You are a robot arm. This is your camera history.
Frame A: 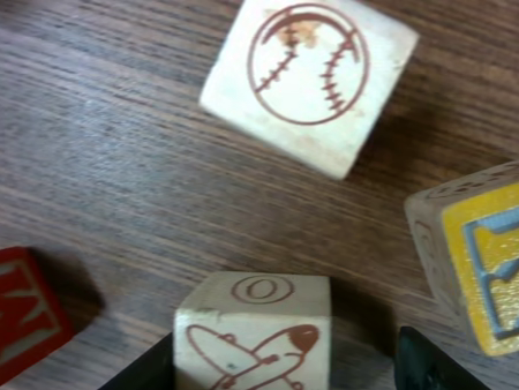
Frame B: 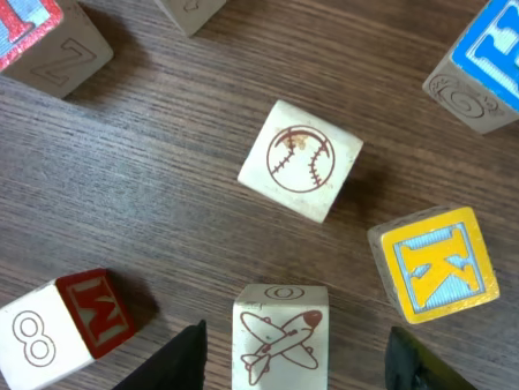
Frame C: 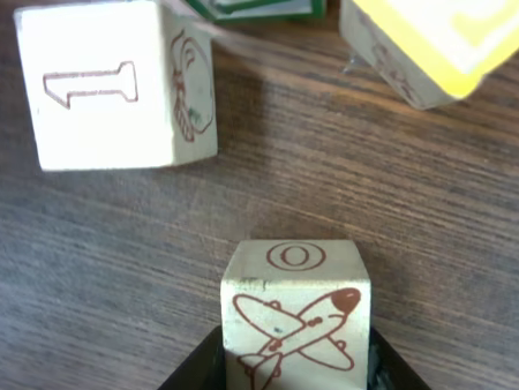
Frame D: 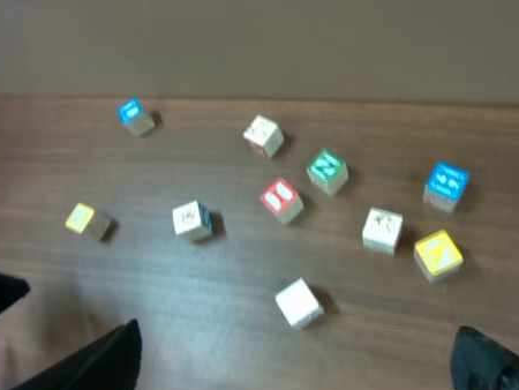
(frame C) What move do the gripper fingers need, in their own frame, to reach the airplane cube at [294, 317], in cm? left 0.0, up 1.8, back 1.0
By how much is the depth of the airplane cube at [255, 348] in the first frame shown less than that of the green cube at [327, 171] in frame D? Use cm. 30.8
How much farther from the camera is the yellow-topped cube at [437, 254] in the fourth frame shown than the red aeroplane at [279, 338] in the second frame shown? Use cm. 20.8
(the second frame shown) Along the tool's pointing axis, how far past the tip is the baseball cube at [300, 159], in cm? 3.9
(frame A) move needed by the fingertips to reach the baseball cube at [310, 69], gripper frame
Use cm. right 0.3, up 6.6, back 0.3
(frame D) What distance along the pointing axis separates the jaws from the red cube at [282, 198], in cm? 27.7
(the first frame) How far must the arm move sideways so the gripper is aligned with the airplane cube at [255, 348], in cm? left 0.7
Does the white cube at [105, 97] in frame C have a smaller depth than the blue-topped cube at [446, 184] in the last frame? Yes
